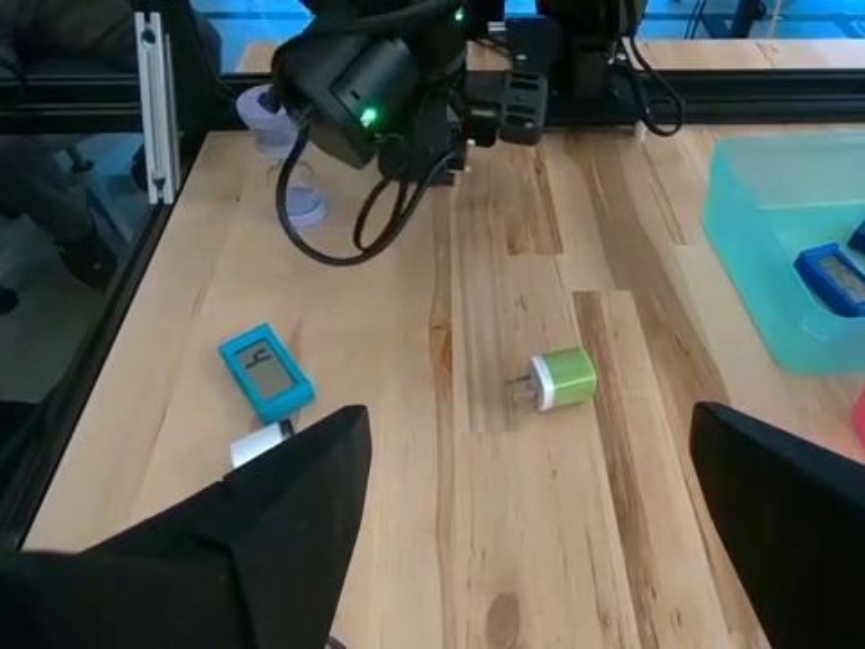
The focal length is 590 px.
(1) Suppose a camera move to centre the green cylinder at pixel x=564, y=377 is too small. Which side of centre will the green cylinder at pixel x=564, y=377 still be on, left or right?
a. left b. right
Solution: b.
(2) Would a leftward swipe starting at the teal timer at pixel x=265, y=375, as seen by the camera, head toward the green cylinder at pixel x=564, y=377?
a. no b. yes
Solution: a.
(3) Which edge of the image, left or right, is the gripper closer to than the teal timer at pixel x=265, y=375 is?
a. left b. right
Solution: b.
